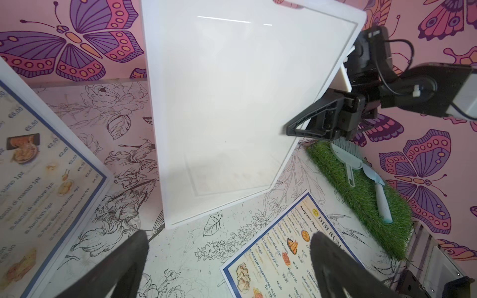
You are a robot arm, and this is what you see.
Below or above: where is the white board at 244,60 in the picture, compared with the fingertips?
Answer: Above
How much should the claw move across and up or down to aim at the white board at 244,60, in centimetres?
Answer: 1.3 to the right; 8.4 up
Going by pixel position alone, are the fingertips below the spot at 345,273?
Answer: No
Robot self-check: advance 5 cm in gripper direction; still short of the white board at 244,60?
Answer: Yes
